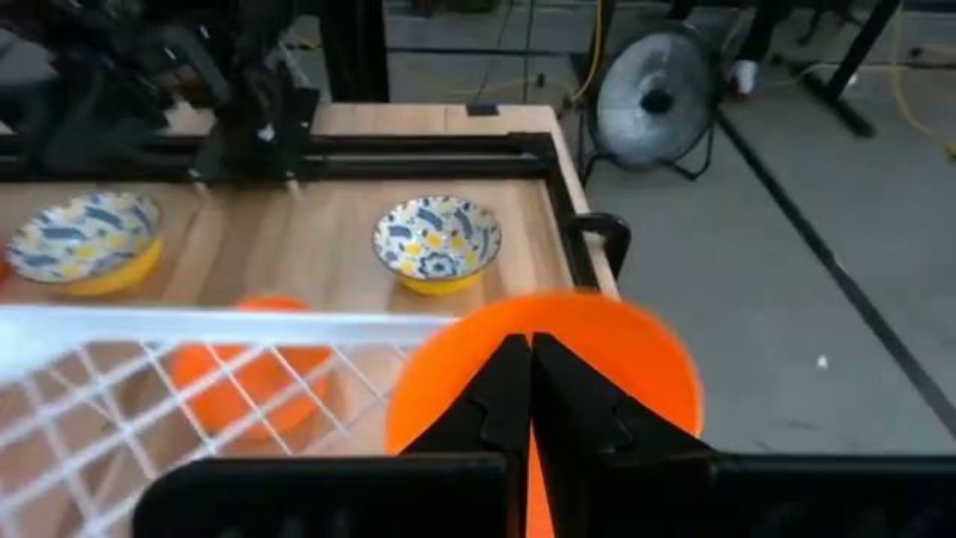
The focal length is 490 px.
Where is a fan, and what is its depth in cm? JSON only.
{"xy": [652, 106], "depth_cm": 187.4}
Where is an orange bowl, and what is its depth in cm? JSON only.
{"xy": [220, 405], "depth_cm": 35.0}
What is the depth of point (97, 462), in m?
0.361
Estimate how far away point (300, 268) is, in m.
0.499
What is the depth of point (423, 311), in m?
0.473
